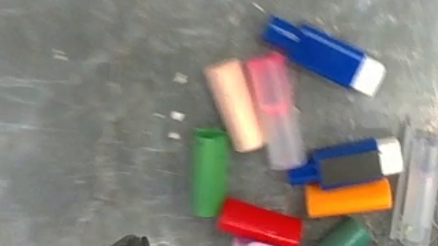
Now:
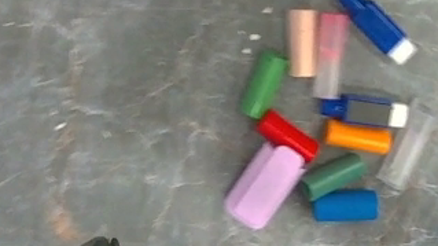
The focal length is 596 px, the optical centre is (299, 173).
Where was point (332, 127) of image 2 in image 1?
[311, 196]
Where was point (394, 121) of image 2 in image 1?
[388, 168]
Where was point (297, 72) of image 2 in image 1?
[242, 145]
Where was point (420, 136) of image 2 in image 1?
[430, 172]
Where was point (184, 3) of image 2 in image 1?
[78, 103]
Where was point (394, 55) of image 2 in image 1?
[359, 85]
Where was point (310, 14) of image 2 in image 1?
[233, 69]
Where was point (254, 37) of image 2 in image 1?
[177, 117]
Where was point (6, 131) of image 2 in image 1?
out of view
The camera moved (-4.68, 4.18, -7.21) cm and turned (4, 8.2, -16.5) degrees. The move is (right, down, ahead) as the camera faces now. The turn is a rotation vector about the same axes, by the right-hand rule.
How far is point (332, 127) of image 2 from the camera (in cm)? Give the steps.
Match in image 1: (311, 196)
Lens distortion: small
Corrected for the turn = (311, 196) rotated by (-4, -8.2, 16.5) degrees = (213, 228)
Parallax in x = 213 - 332 = -119 px
Pixels from centre = 213 - 299 = -86 px
Depth = (focal length * move right - pixels from centre * move ahead) / parallax = (596 * (-4.68) - (-86) * (-7.21)) / (-119) = (-2789.28 - 620.06) / (-119) = -3409.34 / (-119) = 28.6 cm
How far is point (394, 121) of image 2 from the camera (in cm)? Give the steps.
Match in image 1: (388, 168)
Lens distortion: small
Corrected for the turn = (388, 168) rotated by (-4, -8.2, 16.5) degrees = (295, 222)
Parallax in y = 222 - 121 = 101 px
Pixels from centre = 222 - 173 = 49 px
Depth = (focal length * move down - pixels from centre * move ahead) / parallax = (596 * 4.18 - 49 * (-7.21)) / 101 = (2491.28 - (-353.29)) / 101 = 2844.57 / 101 = 28.2 cm
